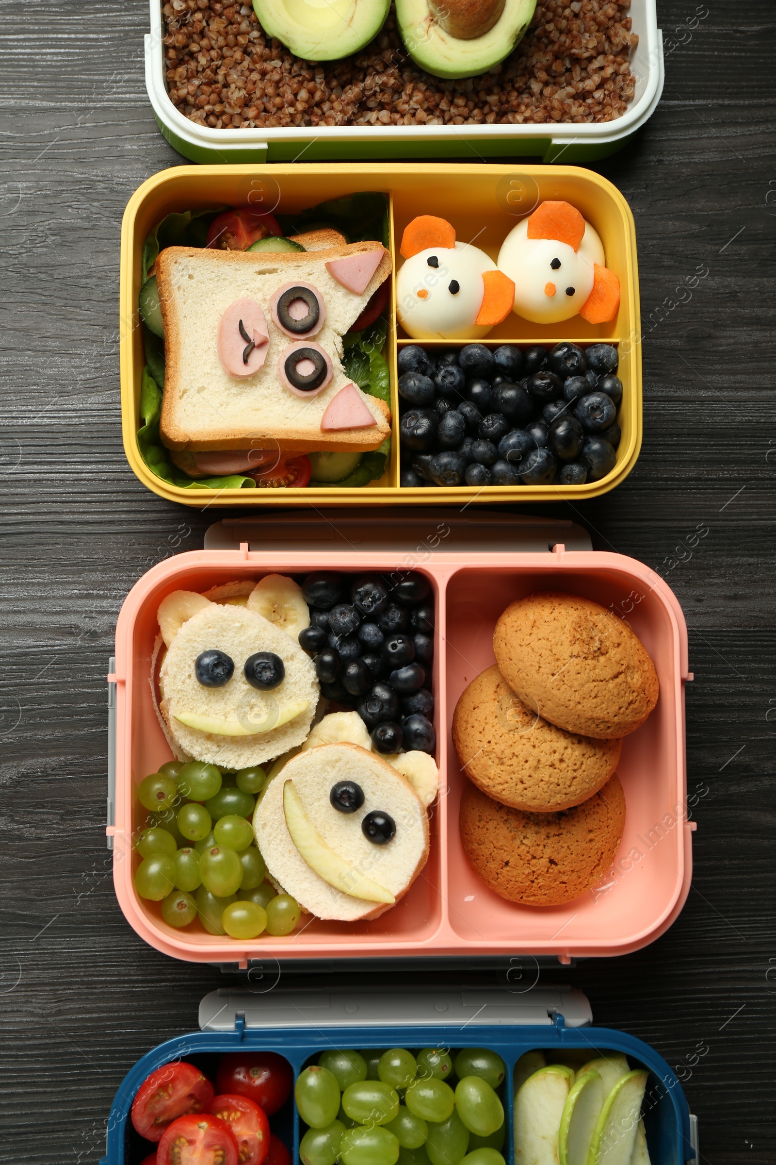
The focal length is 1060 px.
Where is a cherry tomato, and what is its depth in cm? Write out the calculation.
Position in the image: (169, 1098)
Edge pixels: (134, 1124), (202, 1073)
Apparent size = sqrt((202 - 134)^2 + (1124 - 1073)^2) = 85 px
Physical size: about 3.5 cm
Distance = focal length * physical size / apparent size = 1060 * 3.5 / 85 = 43.6 cm
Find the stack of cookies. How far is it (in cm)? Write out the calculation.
Position in the image: (550, 747)
Edge pixels: (525, 903), (573, 595)
Apparent size = sqrt((573 - 525)^2 + (903 - 595)^2) = 312 px
Physical size: about 13.5 cm
Distance = focal length * physical size / apparent size = 1060 * 13.5 / 312 = 45.9 cm
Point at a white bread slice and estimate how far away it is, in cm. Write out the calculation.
Position in the image: (263, 391)
Edge pixels: (193, 247), (307, 452)
Apparent size = sqrt((307 - 193)^2 + (452 - 247)^2) = 235 px
Physical size: about 10.5 cm
Distance = focal length * physical size / apparent size = 1060 * 10.5 / 235 = 47.4 cm
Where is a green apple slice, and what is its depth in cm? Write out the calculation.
Position in the image: (240, 725)
Edge pixels: (176, 719), (306, 709)
Apparent size = sqrt((306 - 176)^2 + (719 - 709)^2) = 130 px
Physical size: about 5.6 cm
Distance = focal length * physical size / apparent size = 1060 * 5.6 / 130 = 45.7 cm
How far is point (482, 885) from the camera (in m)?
0.487
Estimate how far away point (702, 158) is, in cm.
52.3
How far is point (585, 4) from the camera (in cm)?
49.6
